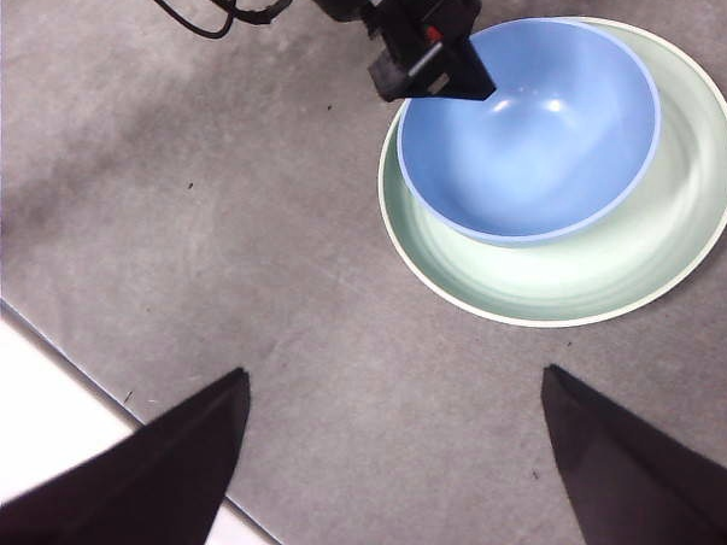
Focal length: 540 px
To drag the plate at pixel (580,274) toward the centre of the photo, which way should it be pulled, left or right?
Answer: left
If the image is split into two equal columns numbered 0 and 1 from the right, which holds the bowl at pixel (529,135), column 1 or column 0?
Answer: column 0
